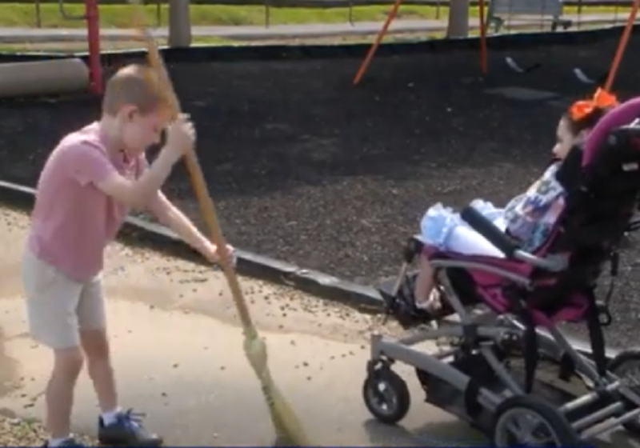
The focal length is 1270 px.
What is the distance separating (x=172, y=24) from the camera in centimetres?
1466

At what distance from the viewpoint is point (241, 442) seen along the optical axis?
14.3 feet

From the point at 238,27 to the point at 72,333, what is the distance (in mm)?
21711

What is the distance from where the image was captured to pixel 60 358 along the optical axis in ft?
13.7

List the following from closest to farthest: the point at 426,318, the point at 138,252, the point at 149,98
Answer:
the point at 149,98, the point at 426,318, the point at 138,252

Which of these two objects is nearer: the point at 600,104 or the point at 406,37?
the point at 600,104

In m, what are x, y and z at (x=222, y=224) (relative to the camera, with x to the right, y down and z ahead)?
(-0.56, 0.00, 7.36)

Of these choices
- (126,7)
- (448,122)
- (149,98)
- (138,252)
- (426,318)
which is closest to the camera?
(149,98)

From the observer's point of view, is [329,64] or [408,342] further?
[329,64]

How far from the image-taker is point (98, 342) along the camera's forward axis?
14.3ft

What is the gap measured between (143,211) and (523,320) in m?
3.50

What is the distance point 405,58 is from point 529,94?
2.51 meters

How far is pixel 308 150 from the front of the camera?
31.2 feet

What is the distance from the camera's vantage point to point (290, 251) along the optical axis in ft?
22.3

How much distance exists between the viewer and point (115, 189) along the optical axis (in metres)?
3.83

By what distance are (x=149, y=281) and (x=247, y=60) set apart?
8.04 metres

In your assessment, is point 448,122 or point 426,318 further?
point 448,122

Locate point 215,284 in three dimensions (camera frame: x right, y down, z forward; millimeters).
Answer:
(-510, 295, 6219)

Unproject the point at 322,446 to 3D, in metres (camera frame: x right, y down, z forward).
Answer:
(0.01, 0.72, 4.13)

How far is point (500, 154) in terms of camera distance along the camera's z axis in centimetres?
955

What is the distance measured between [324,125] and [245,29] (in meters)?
14.8

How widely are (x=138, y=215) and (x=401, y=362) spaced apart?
2.81 meters

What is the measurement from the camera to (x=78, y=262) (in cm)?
405
